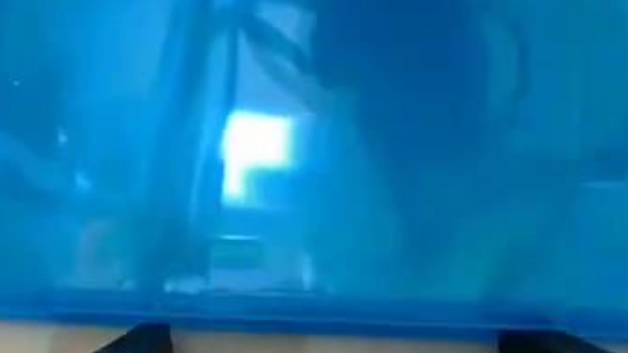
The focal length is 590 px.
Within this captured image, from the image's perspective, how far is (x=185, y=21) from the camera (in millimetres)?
126

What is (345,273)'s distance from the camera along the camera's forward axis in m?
0.106

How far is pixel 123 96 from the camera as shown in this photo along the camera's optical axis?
0.118 meters

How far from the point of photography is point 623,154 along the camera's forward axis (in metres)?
0.121

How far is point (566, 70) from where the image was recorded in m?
0.128

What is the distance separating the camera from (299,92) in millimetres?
121

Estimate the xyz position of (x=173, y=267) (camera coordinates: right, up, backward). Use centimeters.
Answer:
(-2.5, -1.6, -10.4)

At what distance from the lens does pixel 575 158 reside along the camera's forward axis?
12.0cm

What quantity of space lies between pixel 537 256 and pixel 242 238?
54mm

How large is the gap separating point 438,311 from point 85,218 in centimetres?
6.6

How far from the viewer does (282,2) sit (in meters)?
0.130

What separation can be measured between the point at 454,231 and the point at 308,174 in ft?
0.096

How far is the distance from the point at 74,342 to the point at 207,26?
0.069 metres

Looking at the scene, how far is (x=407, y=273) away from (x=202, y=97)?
0.053 metres

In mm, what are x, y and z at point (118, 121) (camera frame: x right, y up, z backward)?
(-39, 11, -116)

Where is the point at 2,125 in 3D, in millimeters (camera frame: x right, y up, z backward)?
(-61, 10, -114)

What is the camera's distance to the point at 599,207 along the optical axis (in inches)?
4.56
